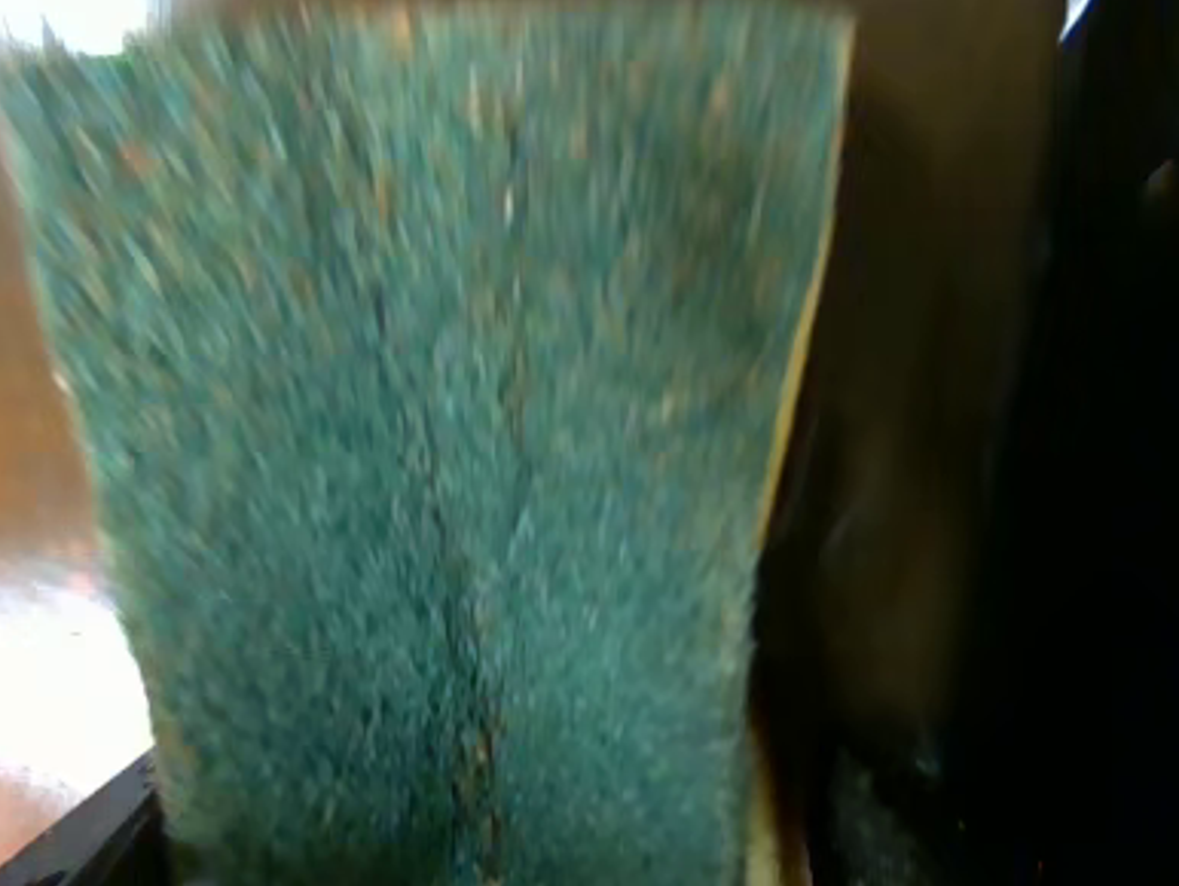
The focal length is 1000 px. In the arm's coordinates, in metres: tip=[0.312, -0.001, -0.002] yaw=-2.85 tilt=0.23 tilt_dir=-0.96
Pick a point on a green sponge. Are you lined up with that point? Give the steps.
Green sponge: at (435, 230)
Going straight down, the gripper lands at: (516, 769)
Offset right in the image ≈ -0.005 m
Offset up in the image ≈ 0.053 m
Image right, in the arm's axes = (cos(yaw), sin(yaw)) = (cos(-2.85), sin(-2.85)) = (-0.958, -0.287)
Image up, in the arm's axes = (-sin(yaw), cos(yaw)) = (0.287, -0.958)
Move = offset right * image right + offset up * image up = -0.005 * (-0.958, -0.287) + 0.053 * (0.287, -0.958) = (0.020, -0.049) m
Target = tip + move = (0.312, -0.001) + (0.020, -0.049) = (0.332, -0.050) m
Length of the move = sqrt(0.020^2 + (-0.049)^2) = 0.053 m
Lined up (within 0.02 m)? 0.053 >= 0.02, so no
